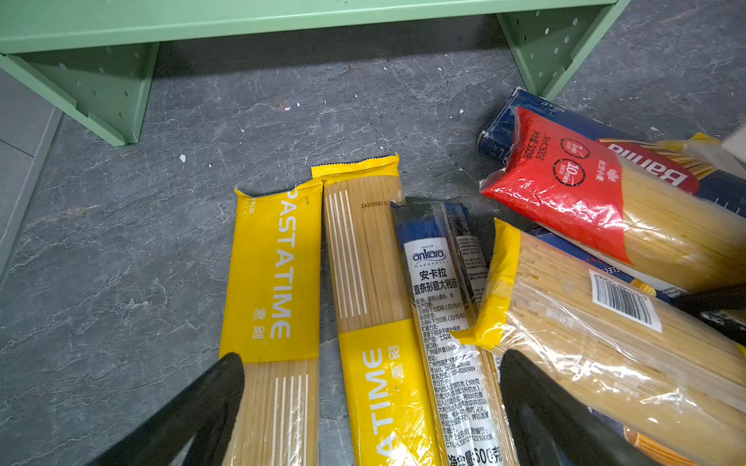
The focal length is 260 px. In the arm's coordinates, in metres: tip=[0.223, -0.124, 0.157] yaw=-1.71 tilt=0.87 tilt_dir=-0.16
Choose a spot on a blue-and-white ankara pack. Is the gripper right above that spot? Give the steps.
Blue-and-white ankara pack: at (439, 291)
Spot straight below the gripper: (368, 355)
Gap right in the image ≈ 0.057 m
Gap up in the image ≈ 0.043 m
Image right, in the arm's axes = (cos(yaw), sin(yaw)) = (cos(-1.71), sin(-1.71)) = (-0.139, -0.990)
Image up, in the arm's axes = (-sin(yaw), cos(yaw)) = (0.990, -0.139)
Move = gap right × image right + gap up × image up = 0.057 × (-0.139, -0.990) + 0.043 × (0.990, -0.139) = (0.035, -0.062) m
Goal = tip + move = (0.223, -0.124) + (0.035, -0.062) = (0.258, -0.186) m
Distance to move = √(0.035² + (-0.062)²) = 0.071 m
Lined up (within 0.02 m)? 0.071 ≥ 0.02, so no
